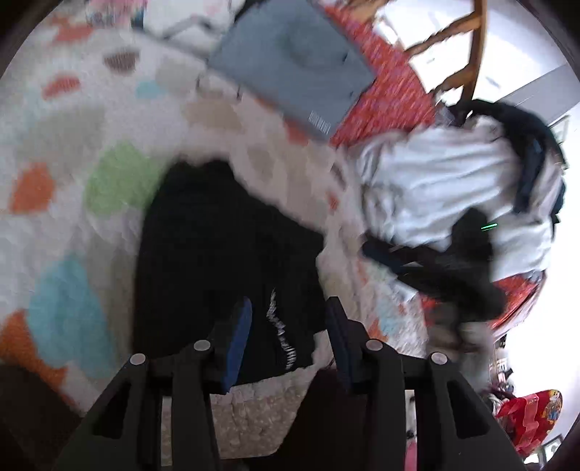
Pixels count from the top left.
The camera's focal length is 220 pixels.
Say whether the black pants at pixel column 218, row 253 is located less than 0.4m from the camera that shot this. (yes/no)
Yes
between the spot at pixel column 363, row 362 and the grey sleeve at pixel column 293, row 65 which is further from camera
The grey sleeve at pixel column 293, row 65, I'd say.
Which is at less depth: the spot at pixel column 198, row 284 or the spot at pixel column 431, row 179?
The spot at pixel column 198, row 284 is nearer.
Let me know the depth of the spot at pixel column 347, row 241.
0.464m, roughly.
